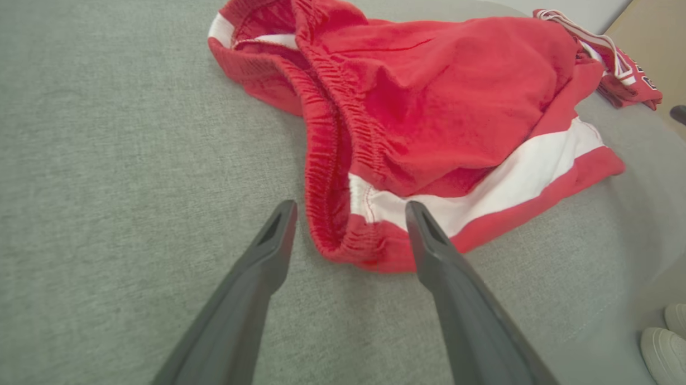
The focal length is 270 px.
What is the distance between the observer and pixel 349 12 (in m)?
0.182

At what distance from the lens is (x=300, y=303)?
12.0 cm

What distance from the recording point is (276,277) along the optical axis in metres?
0.085

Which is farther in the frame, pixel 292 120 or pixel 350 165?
pixel 292 120

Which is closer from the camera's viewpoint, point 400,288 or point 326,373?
point 326,373

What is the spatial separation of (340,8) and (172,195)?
0.507 ft

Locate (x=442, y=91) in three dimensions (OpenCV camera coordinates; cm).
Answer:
(6.2, -6.4, 16.9)

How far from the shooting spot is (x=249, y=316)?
0.216 ft

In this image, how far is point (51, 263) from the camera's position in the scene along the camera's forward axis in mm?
99

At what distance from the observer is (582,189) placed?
0.207 m

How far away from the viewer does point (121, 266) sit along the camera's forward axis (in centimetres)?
10.6

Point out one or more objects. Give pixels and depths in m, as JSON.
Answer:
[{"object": "red shorts", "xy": [442, 101], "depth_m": 0.168}]

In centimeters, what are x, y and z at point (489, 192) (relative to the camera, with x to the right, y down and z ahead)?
(8.4, 0.0, 15.3)

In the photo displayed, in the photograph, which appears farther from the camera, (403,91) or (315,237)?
(403,91)

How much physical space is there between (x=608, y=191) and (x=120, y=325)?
36.2 centimetres

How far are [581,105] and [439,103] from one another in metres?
0.276

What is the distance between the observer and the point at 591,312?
0.560 feet

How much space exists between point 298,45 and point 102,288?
5.64 inches
